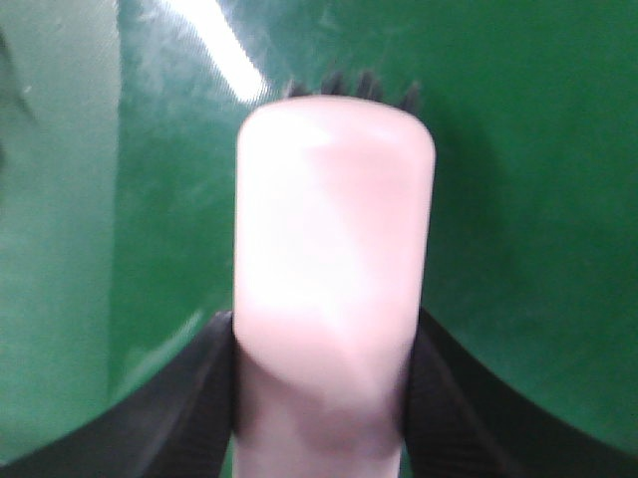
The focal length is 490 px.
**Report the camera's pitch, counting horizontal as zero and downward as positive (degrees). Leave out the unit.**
70

